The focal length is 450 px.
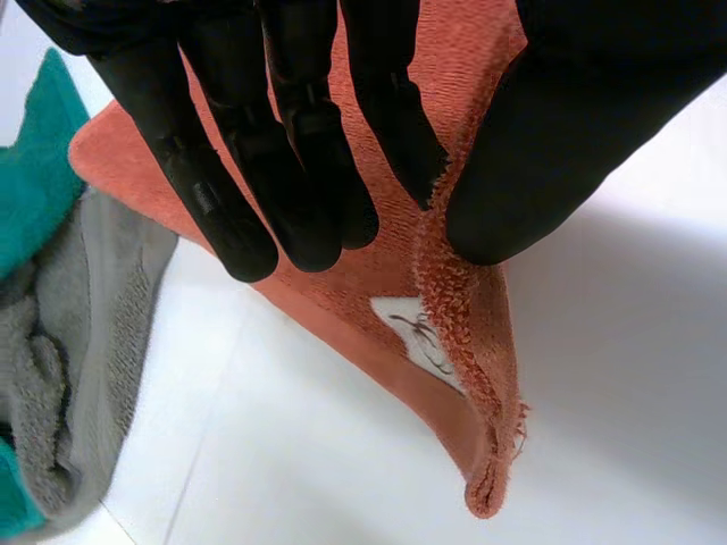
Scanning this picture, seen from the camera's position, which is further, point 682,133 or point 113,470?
point 113,470

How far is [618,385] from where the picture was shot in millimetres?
161

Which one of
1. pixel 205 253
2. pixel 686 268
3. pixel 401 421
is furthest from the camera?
pixel 205 253

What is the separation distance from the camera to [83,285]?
33.4 cm

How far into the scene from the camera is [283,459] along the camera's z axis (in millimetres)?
229

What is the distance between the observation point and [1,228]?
1.035 ft

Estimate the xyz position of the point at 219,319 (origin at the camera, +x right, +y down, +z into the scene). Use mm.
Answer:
(-84, 25, 260)

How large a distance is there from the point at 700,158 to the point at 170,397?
29.0cm

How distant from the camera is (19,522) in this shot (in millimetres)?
309

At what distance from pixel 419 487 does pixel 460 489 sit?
0.73 inches

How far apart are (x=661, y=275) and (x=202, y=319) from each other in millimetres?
232

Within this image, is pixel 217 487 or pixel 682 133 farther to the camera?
pixel 217 487

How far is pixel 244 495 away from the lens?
0.782ft

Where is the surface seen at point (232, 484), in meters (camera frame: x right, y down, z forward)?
(-0.073, 0.114, 0.243)

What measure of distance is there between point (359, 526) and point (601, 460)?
0.111 meters

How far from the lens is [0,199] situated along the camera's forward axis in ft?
1.132

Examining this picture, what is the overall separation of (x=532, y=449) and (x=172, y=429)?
209 mm

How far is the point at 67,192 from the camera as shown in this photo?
13.57 inches

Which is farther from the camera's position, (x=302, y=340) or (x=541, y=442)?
(x=302, y=340)

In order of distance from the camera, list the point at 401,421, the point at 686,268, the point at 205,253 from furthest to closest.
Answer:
the point at 205,253 > the point at 401,421 > the point at 686,268

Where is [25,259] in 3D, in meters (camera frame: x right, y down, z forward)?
(-0.249, -0.012, 0.325)

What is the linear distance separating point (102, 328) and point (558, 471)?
286 millimetres

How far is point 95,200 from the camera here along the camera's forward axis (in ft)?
1.110
